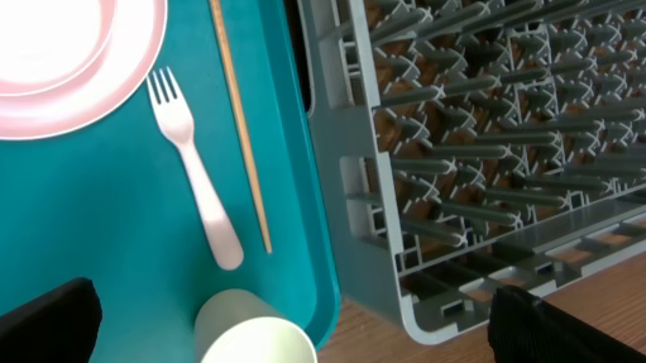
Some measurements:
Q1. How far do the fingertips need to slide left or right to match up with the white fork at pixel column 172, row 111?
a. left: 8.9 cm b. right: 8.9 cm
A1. a.

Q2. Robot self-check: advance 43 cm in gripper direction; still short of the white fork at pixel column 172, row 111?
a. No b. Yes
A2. a.

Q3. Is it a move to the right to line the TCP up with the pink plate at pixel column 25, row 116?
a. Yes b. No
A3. b.

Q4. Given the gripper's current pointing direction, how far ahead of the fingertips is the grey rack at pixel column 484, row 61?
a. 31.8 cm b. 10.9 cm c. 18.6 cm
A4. a.

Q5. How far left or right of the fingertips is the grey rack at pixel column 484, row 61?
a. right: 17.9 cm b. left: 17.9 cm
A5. a.

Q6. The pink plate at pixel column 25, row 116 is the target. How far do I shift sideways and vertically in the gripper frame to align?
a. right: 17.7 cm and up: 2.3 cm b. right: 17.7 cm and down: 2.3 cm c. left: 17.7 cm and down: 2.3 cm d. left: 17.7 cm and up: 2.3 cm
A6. c.

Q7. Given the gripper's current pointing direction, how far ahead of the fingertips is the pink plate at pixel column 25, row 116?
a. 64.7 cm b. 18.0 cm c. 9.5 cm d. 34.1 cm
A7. b.

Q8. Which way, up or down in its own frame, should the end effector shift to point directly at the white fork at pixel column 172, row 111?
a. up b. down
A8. b.

